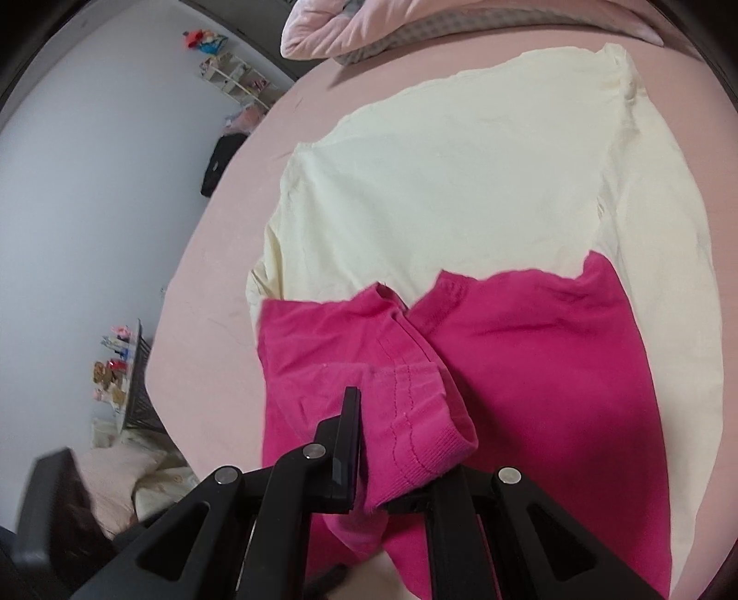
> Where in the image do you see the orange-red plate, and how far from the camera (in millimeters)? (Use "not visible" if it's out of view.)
not visible
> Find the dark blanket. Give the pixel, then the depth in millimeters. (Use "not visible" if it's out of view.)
not visible
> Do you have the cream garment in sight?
yep
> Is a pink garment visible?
yep
